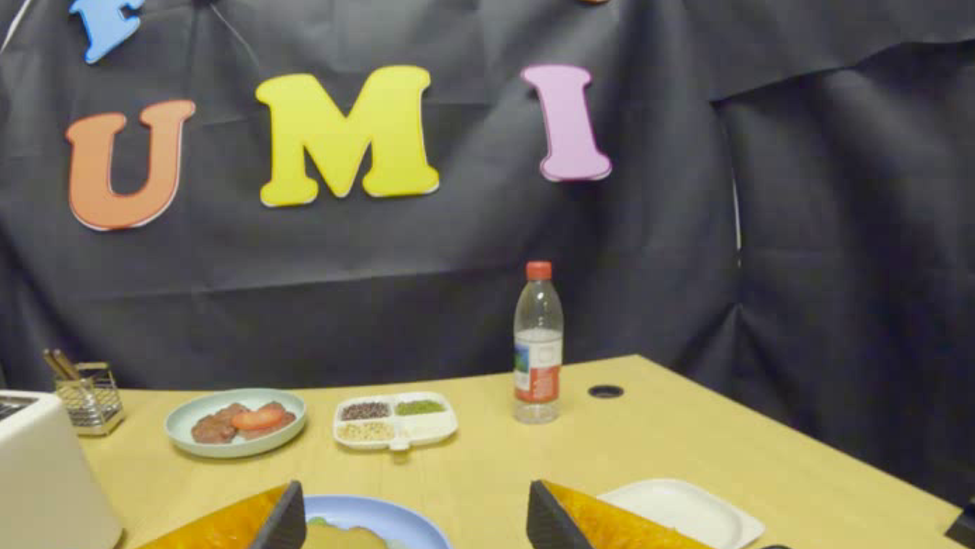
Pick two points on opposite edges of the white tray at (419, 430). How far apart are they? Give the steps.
True size ≈ 16.3 cm
Edges: (332, 428), (457, 416)
Size in the image = √((457 - 332)² + (428 - 416)²) = 126 px
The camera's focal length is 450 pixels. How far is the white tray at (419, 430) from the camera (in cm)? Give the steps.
Depth = focal length · true size / size in the image = 450 · 16.3 / 126 = 58.2 cm
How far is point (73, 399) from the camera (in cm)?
47.4
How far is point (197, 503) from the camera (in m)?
0.365
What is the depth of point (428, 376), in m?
0.909
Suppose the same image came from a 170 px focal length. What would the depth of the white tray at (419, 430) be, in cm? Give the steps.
Depth = focal length · true size / size in the image = 170 · 16.3 / 126 = 22.0 cm
